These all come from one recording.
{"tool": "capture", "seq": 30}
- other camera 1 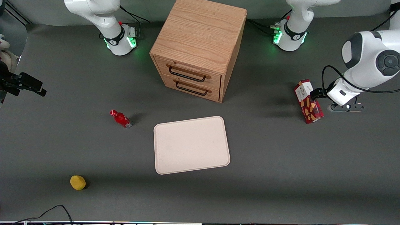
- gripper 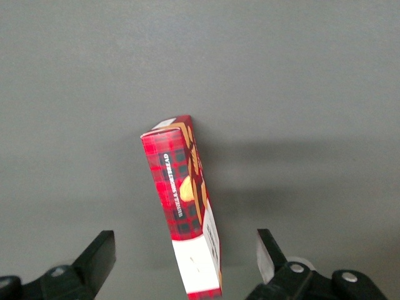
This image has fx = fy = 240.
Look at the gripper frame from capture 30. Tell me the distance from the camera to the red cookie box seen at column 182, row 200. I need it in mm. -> About 254 mm.
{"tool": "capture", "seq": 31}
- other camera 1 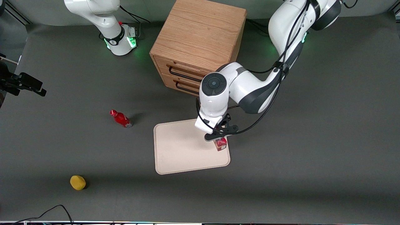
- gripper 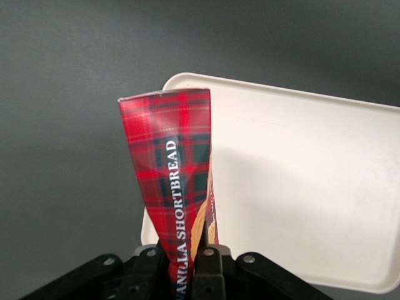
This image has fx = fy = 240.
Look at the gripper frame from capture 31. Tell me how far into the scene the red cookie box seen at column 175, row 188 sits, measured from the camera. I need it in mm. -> 111 mm or so.
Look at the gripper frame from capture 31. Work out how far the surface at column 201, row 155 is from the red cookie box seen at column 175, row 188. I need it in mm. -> Approximately 19 mm.
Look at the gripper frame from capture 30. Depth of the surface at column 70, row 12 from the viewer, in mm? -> Somewhere near 301 mm.
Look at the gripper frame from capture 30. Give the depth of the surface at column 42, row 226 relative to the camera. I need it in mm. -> Roughly 383 mm from the viewpoint.
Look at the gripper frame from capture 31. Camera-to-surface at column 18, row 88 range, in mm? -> Its depth is about 337 mm.
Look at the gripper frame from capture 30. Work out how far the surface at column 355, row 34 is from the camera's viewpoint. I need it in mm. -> Looks like 300 mm.
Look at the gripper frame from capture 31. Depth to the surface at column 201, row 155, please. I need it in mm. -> Somewhere near 114 mm.
